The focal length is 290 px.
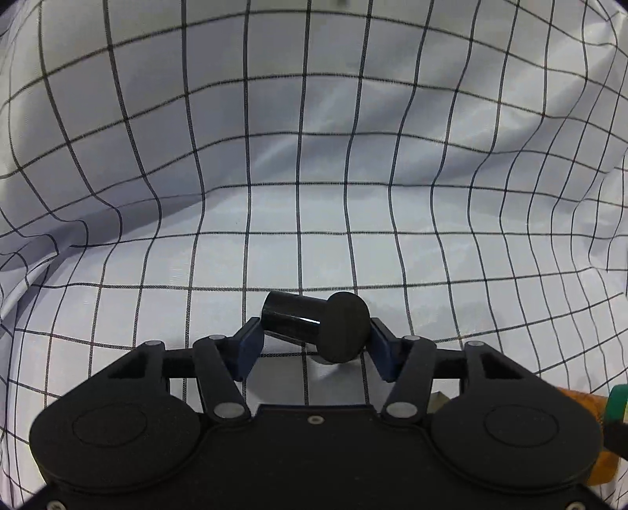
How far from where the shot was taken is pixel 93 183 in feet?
0.406

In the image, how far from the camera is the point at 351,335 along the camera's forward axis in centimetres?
13.8

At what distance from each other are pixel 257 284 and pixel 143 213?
0.302 ft

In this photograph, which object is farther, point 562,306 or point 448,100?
point 562,306

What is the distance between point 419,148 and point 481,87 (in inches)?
2.51

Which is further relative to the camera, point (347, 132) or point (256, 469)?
point (347, 132)

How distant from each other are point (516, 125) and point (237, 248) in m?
0.208

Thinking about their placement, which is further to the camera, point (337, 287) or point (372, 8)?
point (337, 287)

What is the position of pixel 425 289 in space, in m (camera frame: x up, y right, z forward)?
(-0.022, 0.070, 0.180)

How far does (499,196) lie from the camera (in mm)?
202

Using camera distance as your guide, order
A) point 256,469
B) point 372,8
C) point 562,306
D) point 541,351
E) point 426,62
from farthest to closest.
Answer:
point 562,306 → point 541,351 → point 426,62 → point 372,8 → point 256,469

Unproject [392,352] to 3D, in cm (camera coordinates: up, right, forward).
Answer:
(-3.8, 2.9, 10.8)

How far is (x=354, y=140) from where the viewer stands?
17.7 cm

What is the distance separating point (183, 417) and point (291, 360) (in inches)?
4.09

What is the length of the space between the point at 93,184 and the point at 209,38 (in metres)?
0.099

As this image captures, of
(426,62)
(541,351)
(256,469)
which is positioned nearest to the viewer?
(256,469)

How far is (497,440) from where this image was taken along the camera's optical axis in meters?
0.042

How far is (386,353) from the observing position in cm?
11.2

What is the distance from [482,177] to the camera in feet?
0.634

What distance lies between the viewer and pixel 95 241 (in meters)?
0.164

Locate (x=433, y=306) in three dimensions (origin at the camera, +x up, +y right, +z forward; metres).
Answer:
(-0.032, 0.074, 0.175)

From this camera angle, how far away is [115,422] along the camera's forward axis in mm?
45

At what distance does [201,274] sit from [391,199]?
0.140m
